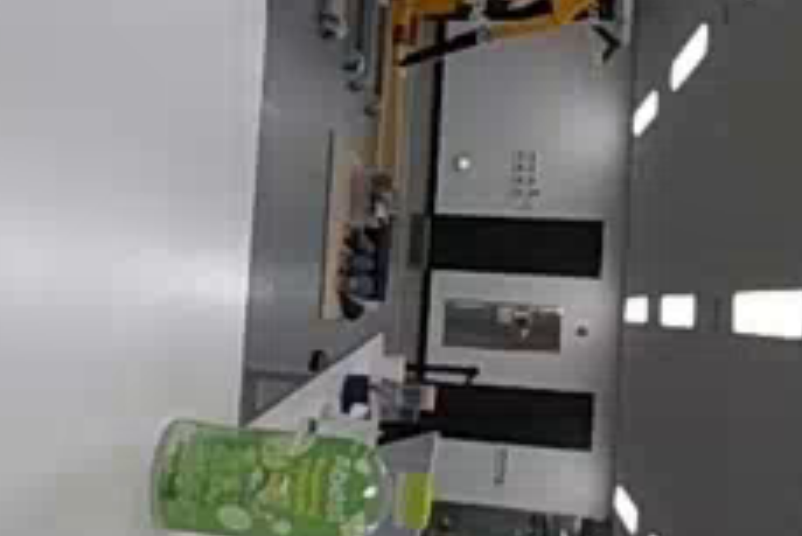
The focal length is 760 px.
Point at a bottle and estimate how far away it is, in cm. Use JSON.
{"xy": [260, 485], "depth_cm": 40.9}
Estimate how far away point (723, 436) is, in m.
5.43
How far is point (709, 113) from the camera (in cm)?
643.7
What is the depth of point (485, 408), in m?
9.83
